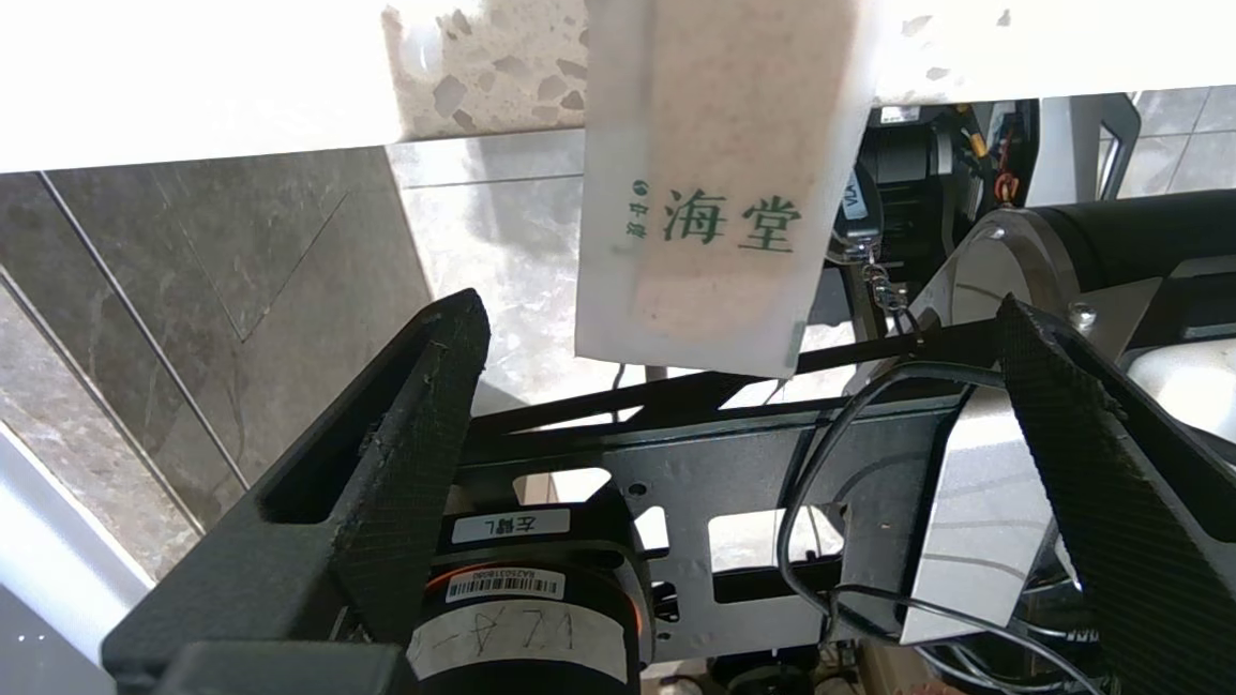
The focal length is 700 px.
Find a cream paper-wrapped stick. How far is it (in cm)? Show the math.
Position in the image: (750, 108)
Edge pixels: (587, 159), (849, 170)
Apparent size = √((849 - 587)² + (170 - 159)²) = 262 px
Actual size ≈ 3.8 cm
Depth = focal length × actual size / apparent size = 700 × 3.8 / 262 = 10.2 cm
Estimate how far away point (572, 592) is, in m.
0.23
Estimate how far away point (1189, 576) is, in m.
0.07
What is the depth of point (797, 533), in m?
0.30
